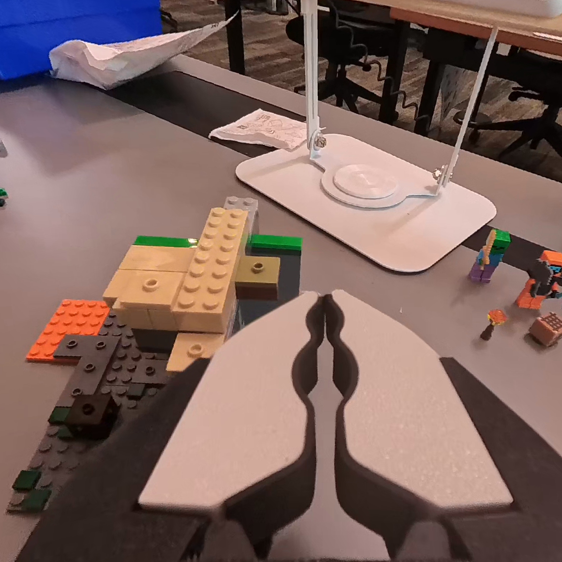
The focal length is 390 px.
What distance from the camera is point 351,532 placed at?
0.16 m

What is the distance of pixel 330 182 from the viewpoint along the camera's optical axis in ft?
1.27

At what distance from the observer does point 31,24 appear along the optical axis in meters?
0.55

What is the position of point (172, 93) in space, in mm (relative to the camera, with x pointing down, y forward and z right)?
(-247, 579, -138)

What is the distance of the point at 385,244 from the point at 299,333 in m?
0.23

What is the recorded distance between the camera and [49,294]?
0.28m

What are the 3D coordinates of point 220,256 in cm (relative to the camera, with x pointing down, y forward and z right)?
(-0.8, 15.2, -2.1)

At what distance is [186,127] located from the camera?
497mm

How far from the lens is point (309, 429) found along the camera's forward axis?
0.07 meters

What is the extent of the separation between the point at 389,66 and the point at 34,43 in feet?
5.54

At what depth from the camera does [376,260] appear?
0.993 feet

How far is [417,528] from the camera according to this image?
0.05 meters

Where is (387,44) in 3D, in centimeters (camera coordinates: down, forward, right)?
(-108.5, 189.9, 51.9)

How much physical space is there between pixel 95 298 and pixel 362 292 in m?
0.18

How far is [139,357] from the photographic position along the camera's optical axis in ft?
0.77
